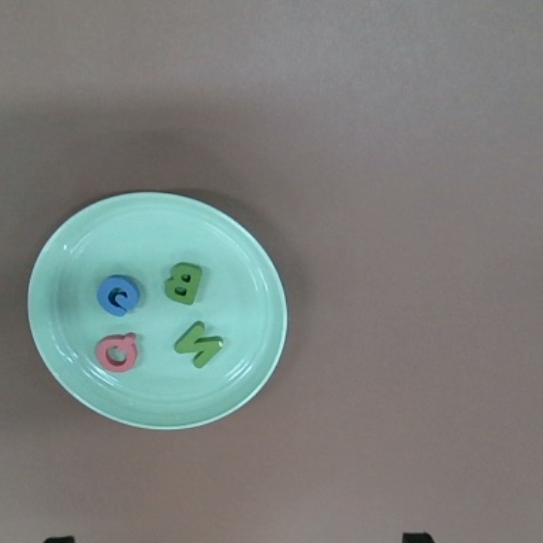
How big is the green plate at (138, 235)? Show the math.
Real span ≈ 19.6 cm
Edge pixels: (29, 310), (286, 310)
Apparent span = 286 - 29 = 257 px
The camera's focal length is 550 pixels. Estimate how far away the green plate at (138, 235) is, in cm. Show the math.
Depth = focal length × real span / apparent span = 550 × 19.6 / 257 = 41.9 cm
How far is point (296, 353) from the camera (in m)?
0.468
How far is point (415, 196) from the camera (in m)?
0.416
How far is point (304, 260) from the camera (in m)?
0.434
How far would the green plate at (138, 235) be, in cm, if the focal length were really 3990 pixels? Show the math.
Depth = focal length × real span / apparent span = 3990 × 19.6 / 257 = 304.3 cm
